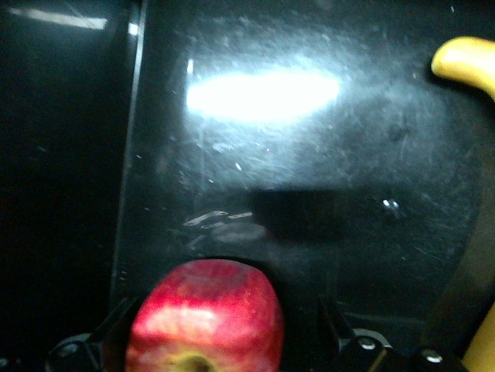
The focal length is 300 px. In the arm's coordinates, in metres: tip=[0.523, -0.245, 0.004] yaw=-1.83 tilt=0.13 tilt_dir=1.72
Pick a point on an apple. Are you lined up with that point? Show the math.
Apple: pixel (210, 318)
Where the gripper would land: (231, 302)
Offset right in the picture ≈ 0.002 m
Offset up in the picture ≈ 0.020 m, after correcting for the viewing angle (in raw pixels, the point is below the landing spot)
Picture right, in the arm's axes = (cos(yaw), sin(yaw)) = (cos(-1.83), sin(-1.83)) = (-0.256, -0.967)
Picture up, in the arm's axes = (-sin(yaw), cos(yaw)) = (0.967, -0.256)
Move = offset right × picture right + offset up × picture up = 0.002 × (-0.256, -0.967) + 0.020 × (0.967, -0.256) = (0.019, -0.007) m
Goal = tip + move = (0.523, -0.245) + (0.019, -0.007) = (0.542, -0.252) m
Length of the move = √(0.019² + (-0.007)²) = 0.02025 m
Lined up (within 0.02 m)? 0.02025 ≥ 0.02, so no
